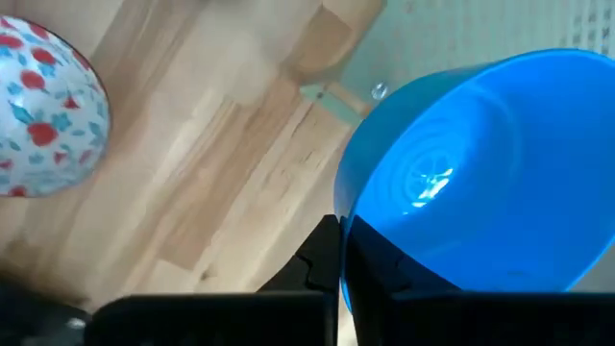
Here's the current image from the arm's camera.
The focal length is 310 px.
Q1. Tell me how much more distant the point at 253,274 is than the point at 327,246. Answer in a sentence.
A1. The gap is 25.5cm.

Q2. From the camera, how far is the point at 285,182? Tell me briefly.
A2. Roughly 31.6cm from the viewpoint.

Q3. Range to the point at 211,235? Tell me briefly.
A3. Close to 31.3cm.

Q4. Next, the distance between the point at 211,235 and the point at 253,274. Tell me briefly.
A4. About 6.2cm, straight-line.

